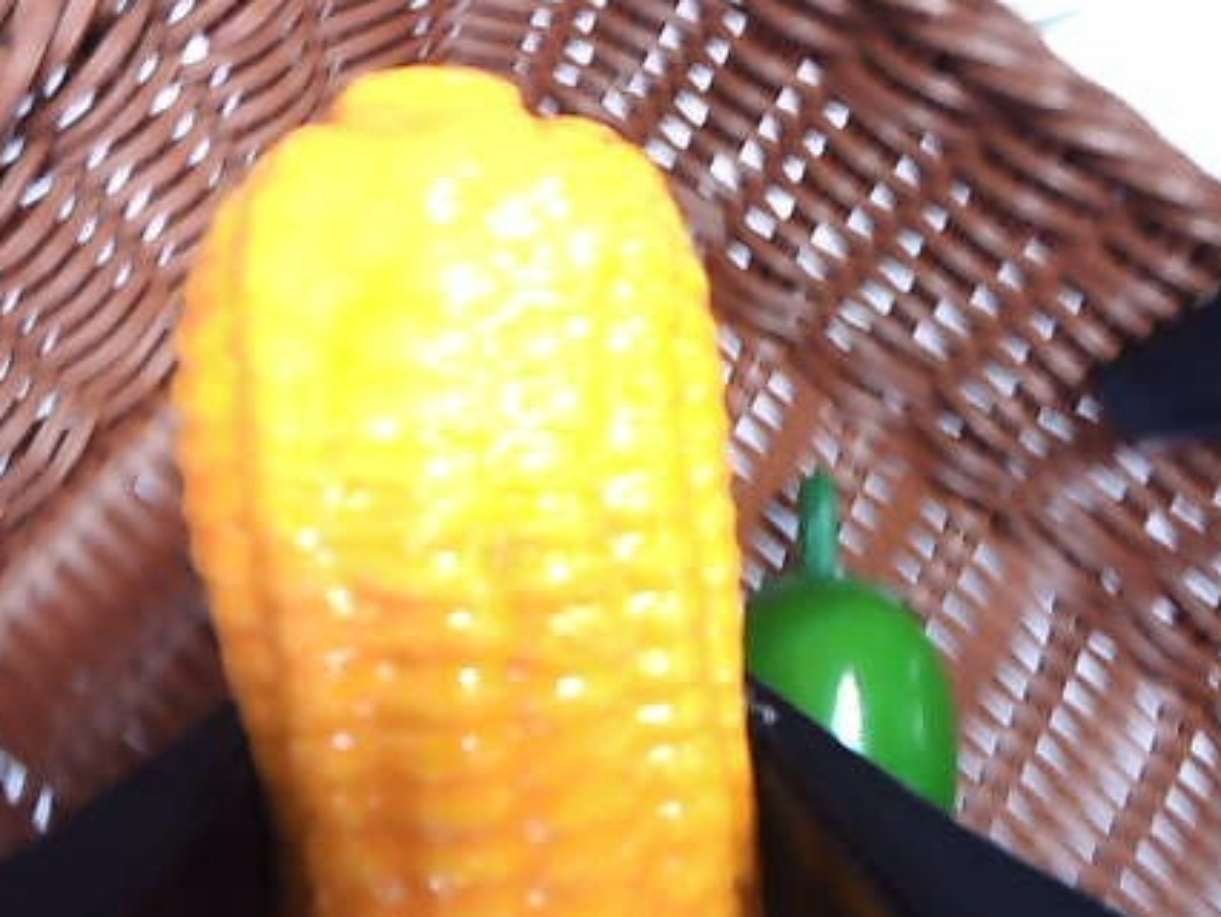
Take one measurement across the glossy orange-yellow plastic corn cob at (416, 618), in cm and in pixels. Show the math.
Real size ≈ 4.1 cm
Opposite edges: (221, 637), (738, 589)
Size in the image = √((738 - 221)² + (637 - 589)²) = 519 px
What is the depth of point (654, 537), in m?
0.098
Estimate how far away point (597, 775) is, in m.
0.098
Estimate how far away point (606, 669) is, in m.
0.097
